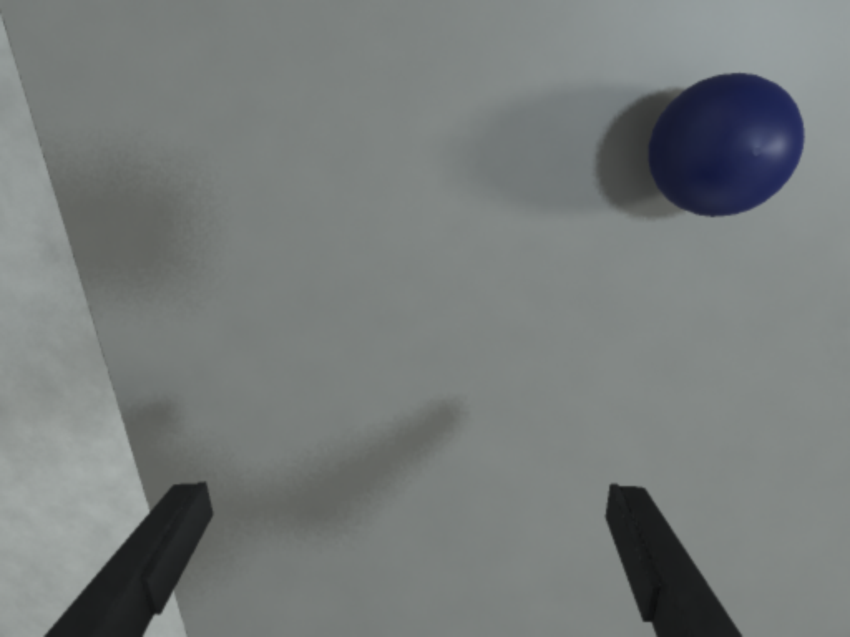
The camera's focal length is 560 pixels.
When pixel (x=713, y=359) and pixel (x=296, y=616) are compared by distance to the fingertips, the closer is pixel (x=713, y=359).
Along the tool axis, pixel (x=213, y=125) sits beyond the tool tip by 0.087 m.
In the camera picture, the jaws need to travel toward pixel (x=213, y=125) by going up.
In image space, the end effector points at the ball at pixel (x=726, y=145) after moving up.
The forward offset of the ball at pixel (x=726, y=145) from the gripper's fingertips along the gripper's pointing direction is 0.047 m.
